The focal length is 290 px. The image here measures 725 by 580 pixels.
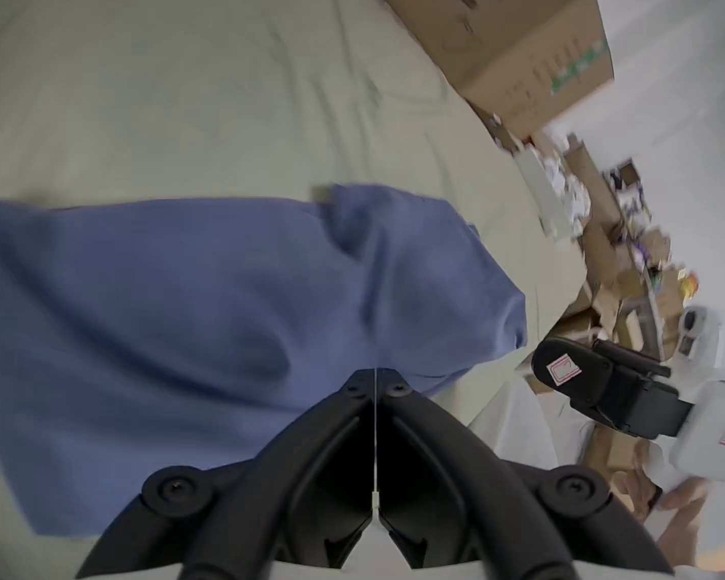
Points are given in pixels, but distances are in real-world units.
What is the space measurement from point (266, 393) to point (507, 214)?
19.43 inches

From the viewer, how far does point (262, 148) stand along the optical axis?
8.02 inches

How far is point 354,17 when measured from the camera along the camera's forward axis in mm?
426

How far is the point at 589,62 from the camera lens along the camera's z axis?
0.501m

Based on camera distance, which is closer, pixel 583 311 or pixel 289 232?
pixel 289 232

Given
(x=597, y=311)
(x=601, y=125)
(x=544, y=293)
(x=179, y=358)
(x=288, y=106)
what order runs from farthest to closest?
(x=601, y=125), (x=597, y=311), (x=544, y=293), (x=288, y=106), (x=179, y=358)

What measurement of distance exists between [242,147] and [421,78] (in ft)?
1.567

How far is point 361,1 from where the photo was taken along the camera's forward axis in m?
0.515

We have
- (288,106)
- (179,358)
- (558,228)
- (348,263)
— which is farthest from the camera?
(558,228)

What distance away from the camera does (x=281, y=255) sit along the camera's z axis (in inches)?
7.21

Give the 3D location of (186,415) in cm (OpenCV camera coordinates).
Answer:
(-9.0, 6.7, 12.4)

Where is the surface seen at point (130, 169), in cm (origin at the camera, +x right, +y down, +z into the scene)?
(-15.2, -7.1, 13.7)

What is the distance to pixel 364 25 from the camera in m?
0.431

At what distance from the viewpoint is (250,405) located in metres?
0.147

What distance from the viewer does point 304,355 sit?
0.172 m

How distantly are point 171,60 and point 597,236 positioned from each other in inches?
68.34

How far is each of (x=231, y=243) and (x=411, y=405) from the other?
14.2cm

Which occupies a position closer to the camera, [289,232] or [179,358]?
[179,358]

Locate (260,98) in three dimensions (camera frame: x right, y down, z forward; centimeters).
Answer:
(-9.7, -17.2, 21.6)

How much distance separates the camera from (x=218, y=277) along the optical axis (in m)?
0.157

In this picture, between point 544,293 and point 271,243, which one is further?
point 544,293

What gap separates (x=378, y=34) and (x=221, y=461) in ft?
2.376

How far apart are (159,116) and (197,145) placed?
0.042 m
